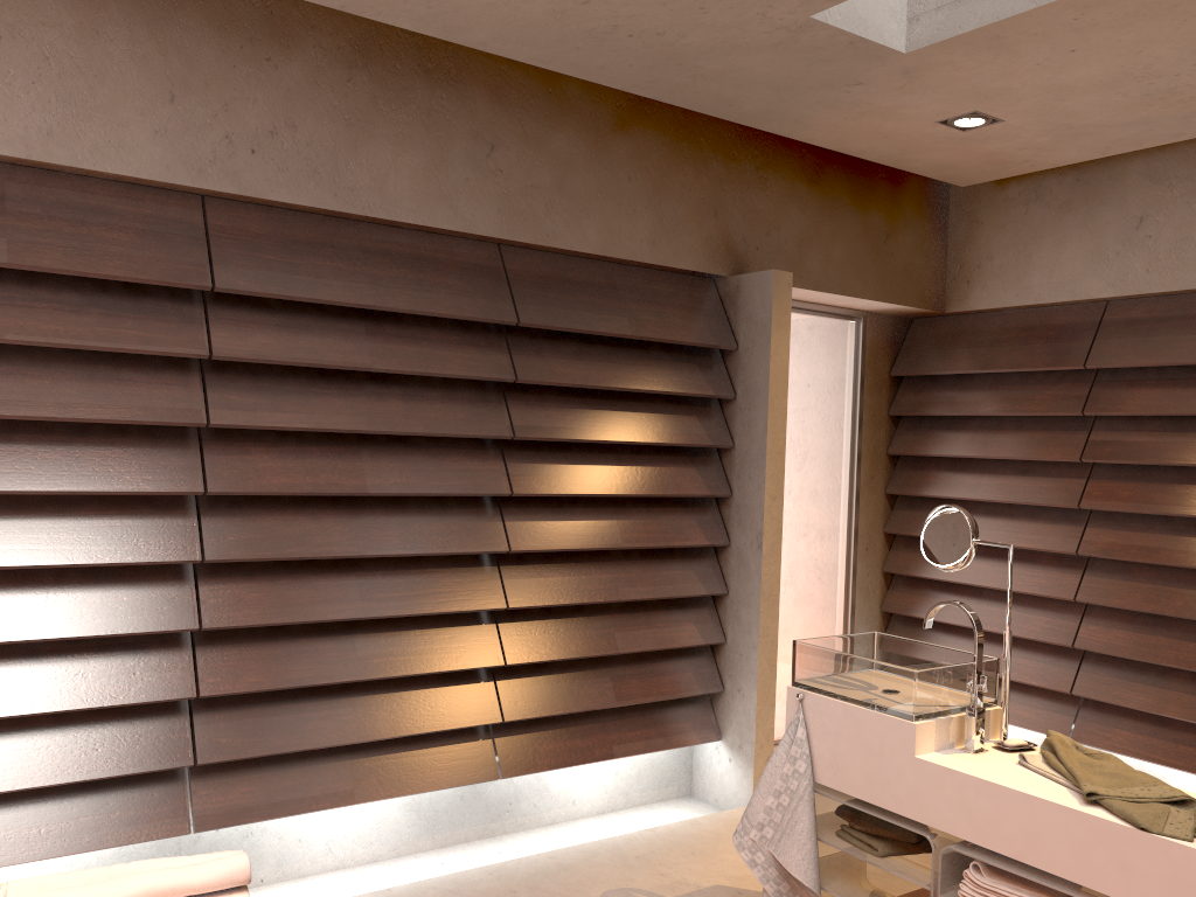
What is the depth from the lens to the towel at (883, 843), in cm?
269.8
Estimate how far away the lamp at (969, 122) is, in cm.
361.7
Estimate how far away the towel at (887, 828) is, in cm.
274.1
